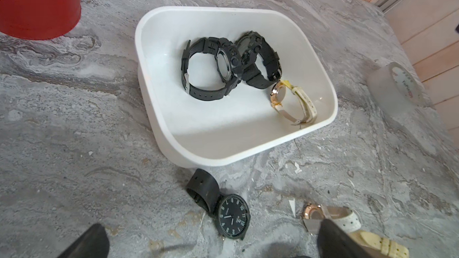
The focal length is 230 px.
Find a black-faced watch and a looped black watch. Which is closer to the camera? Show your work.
Black-faced watch: pixel (225, 206), depth ≈ 23.3 cm
Looped black watch: pixel (214, 46), depth ≈ 28.4 cm
Comparison: 23.3 < 28.4
Closer: black-faced watch
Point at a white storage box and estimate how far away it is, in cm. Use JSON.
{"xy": [214, 133], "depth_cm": 26.8}
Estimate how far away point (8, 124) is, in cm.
19.4
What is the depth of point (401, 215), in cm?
35.0
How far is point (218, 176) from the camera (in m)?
0.25
